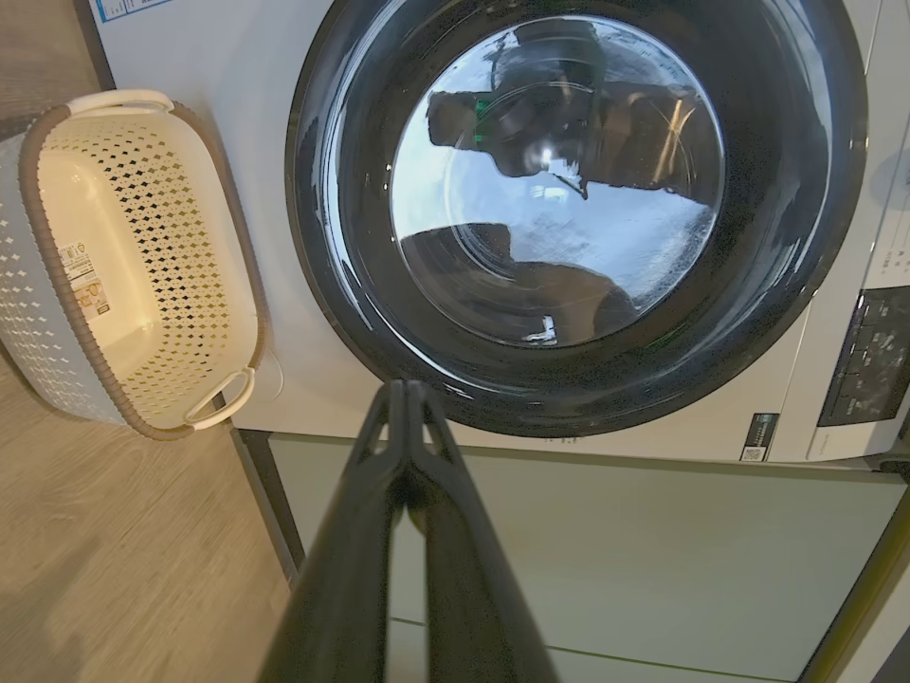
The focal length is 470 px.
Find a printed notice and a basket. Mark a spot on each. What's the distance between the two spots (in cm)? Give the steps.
Printed notice: at (98, 295), depth ≈ 50.5 cm
Basket: at (98, 229), depth ≈ 51.0 cm
Offset across the image ≈ 7.5 cm
Depth offset = 51.0 − 50.5 = 0.5 cm
Straight-line distance = √(offset across the image² + depth offset²) = √(7.5² + 0.5²) = 7.5 cm
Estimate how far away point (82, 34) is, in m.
0.50
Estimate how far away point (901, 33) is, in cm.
31.1
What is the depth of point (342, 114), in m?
0.42
